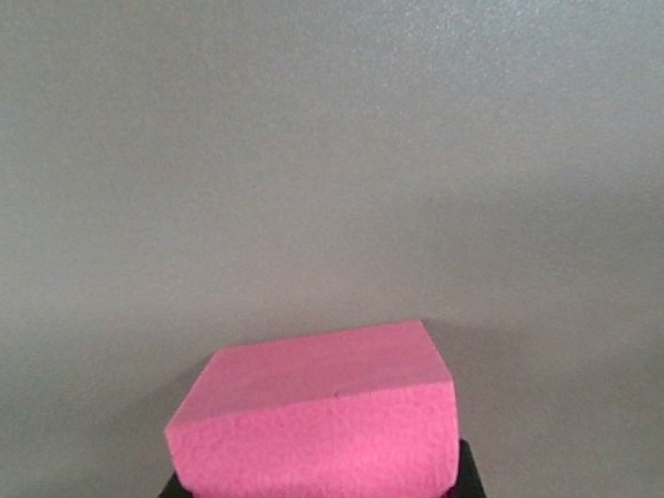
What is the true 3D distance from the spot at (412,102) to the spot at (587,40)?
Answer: 2.2 inches.
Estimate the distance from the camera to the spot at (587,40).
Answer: 7.0 inches.
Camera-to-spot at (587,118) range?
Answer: 7.1 inches.
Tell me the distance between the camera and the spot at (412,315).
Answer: 7.5 inches.
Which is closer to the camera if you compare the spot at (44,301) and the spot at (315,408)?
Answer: The spot at (315,408).
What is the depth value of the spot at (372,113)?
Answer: 7.0 inches.
